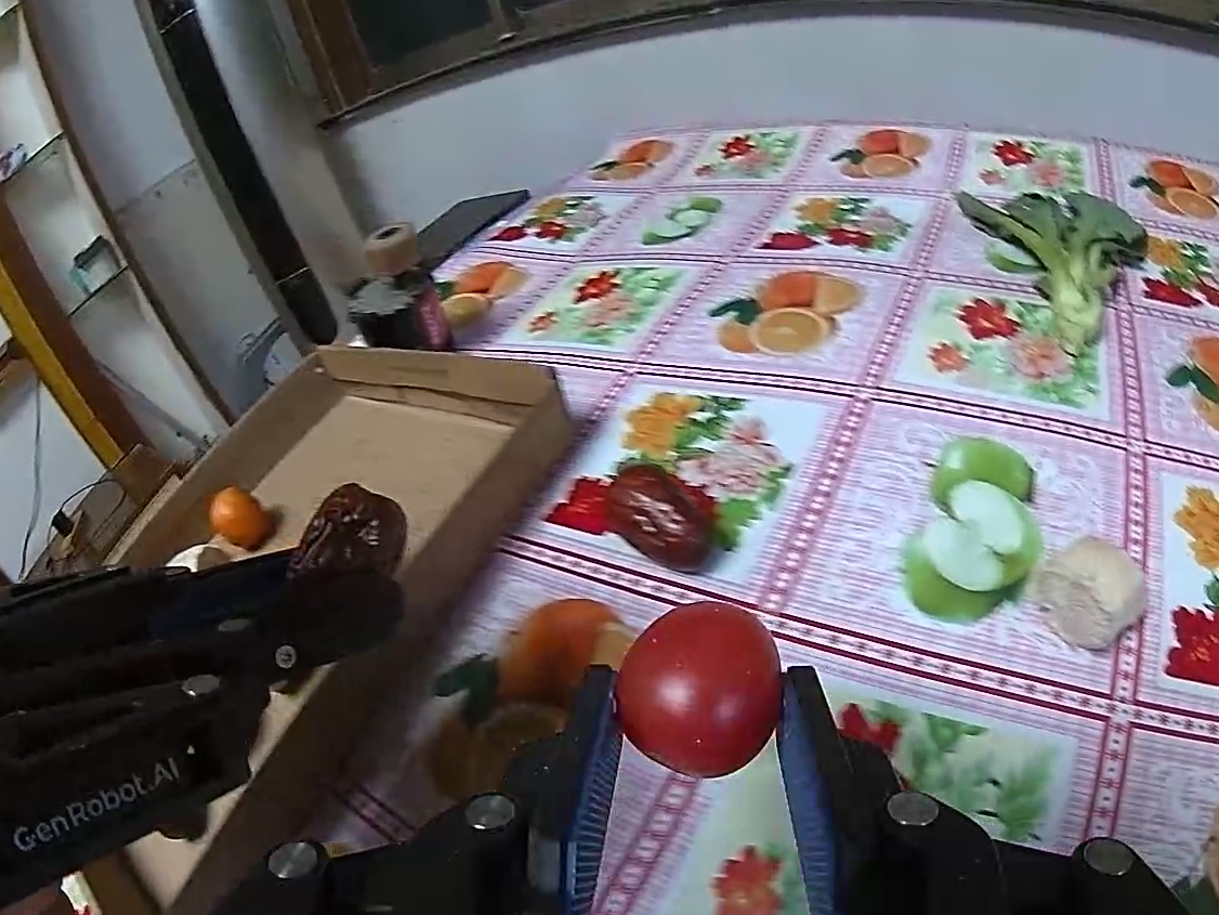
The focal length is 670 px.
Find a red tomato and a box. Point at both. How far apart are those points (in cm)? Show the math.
Red tomato: at (697, 684), depth: about 10.7 cm
Box: at (450, 435), depth: about 33.0 cm
Offset across the image: about 14.5 cm
Depth offset = 33.0 - 10.7 = 22.3 cm
Total distance = sqrt(offset across the image^2 + depth offset^2) = sqrt(14.5^2 + 22.3^2) = 26.6 cm
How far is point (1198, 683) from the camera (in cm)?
16.5
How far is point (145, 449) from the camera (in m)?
1.47
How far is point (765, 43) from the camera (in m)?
1.07
